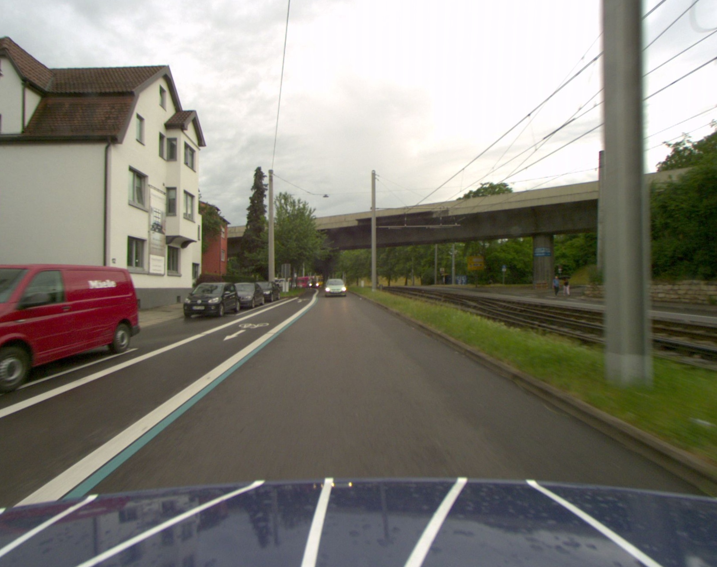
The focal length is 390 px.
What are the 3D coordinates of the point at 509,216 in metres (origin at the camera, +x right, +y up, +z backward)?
(16.79, 7.65, -46.32)

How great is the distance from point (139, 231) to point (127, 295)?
11.0 meters

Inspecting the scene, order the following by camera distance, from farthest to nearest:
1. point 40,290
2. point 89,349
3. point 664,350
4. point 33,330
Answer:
point 664,350 → point 89,349 → point 40,290 → point 33,330

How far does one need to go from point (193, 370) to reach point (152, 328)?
772 cm

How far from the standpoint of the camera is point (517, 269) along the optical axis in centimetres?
7555

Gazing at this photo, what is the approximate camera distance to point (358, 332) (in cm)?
1159

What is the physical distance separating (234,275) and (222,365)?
32919 millimetres

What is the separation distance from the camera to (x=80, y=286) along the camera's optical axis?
7.10m

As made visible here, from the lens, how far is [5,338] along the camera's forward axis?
527cm

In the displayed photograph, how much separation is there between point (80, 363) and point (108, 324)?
115cm

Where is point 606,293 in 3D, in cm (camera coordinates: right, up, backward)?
(292, -12, -495)

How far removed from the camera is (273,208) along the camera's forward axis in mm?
32864

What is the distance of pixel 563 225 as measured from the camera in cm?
4405

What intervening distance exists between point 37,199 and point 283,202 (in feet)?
77.9

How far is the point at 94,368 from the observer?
24.3 ft

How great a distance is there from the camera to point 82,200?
51.1 ft

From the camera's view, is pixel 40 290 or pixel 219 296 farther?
pixel 219 296

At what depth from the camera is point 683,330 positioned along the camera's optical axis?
39.6 feet

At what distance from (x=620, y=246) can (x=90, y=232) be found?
17.9 metres

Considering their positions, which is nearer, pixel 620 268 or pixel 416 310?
pixel 620 268

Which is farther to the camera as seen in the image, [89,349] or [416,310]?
[416,310]

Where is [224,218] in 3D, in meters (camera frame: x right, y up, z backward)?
(-15.48, 7.32, -43.62)

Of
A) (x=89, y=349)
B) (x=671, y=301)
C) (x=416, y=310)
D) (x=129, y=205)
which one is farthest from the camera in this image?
(x=671, y=301)
